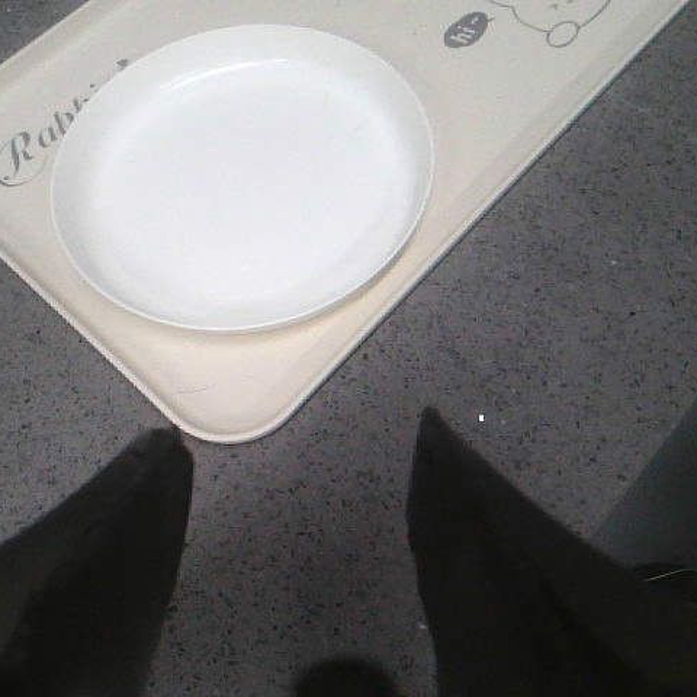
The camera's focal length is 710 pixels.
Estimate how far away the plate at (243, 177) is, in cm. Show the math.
Actual size ≈ 18.4 cm
Edge pixels: (52, 210), (432, 147)
Size in the image = sqrt((432 - 52)^2 + (210 - 147)^2) = 385 px
Depth = focal length * actual size / size in the image = 710 * 18.4 / 385 = 33.9 cm
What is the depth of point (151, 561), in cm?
10.0
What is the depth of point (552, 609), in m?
0.072
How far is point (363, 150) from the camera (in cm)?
35.9
